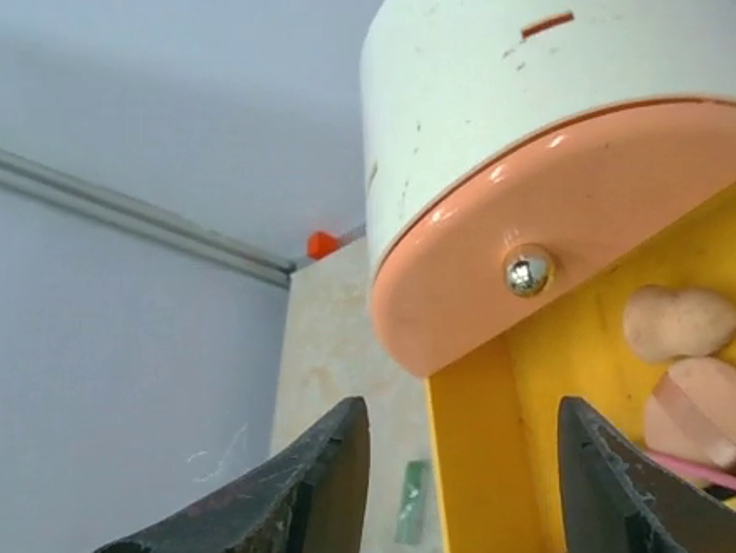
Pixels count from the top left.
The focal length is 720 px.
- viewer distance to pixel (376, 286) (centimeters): 32.6
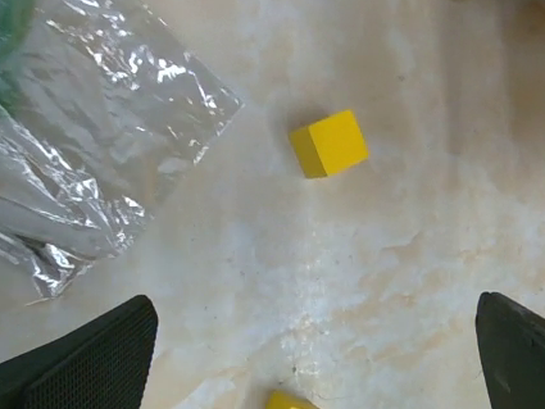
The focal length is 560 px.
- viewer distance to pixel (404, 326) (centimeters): 30.0
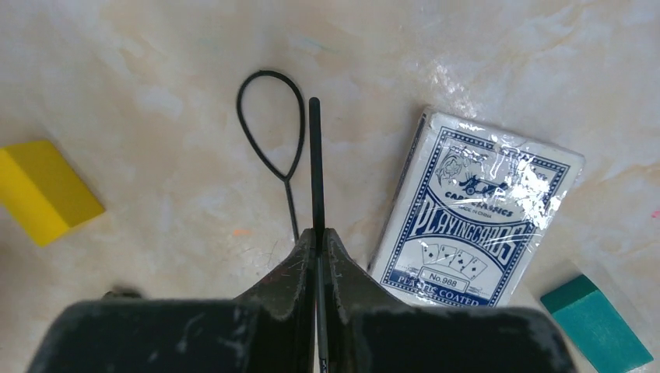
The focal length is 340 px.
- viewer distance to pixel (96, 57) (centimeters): 16.9
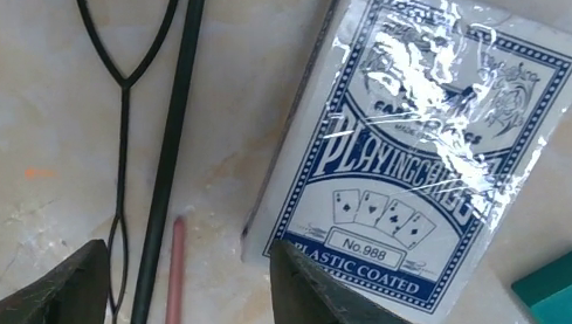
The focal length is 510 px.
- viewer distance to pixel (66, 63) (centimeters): 15.1
